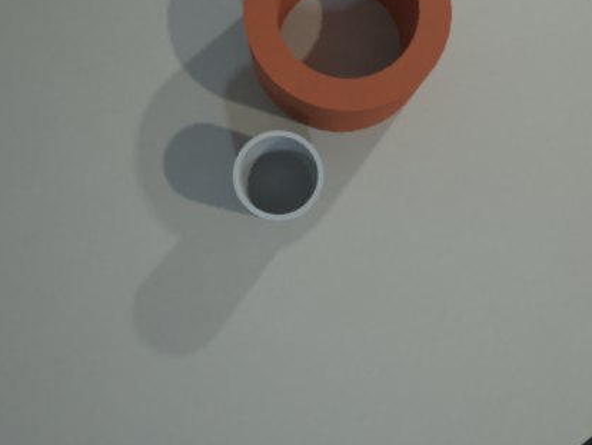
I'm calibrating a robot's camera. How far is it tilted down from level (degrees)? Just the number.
87

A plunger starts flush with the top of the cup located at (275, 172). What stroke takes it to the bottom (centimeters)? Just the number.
4.2

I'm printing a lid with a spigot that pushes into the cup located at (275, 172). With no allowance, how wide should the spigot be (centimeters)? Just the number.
4.1

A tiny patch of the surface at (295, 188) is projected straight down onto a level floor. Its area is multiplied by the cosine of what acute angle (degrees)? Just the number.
0

